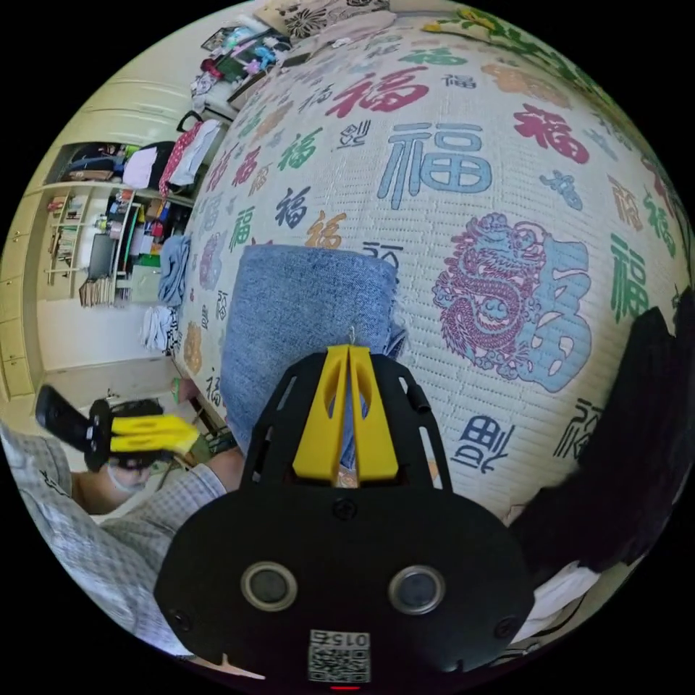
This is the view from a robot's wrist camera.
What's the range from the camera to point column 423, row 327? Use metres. Along the camera's viewing axis, point column 423, row 327 is 0.179m out.
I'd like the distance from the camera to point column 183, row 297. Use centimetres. Point column 183, row 297 is at a depth of 53.5cm.
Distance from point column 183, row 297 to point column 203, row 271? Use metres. The distance separating point column 203, row 271 and point column 183, row 297 is roughly 0.210m.
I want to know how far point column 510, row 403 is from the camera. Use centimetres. In this image, the depth of point column 510, row 403 is roughly 14.5cm.
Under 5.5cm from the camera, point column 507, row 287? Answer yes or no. no
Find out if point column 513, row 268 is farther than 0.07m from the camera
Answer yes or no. yes
